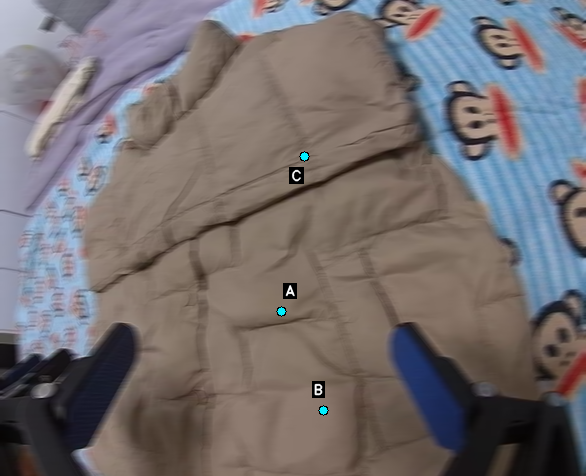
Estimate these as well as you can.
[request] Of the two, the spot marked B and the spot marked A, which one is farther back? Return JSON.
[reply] {"value": "spot marked A"}
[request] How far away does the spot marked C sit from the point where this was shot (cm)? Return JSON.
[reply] {"value_cm": 23.9}
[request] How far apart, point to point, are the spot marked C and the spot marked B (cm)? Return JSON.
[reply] {"value_cm": 19.7}
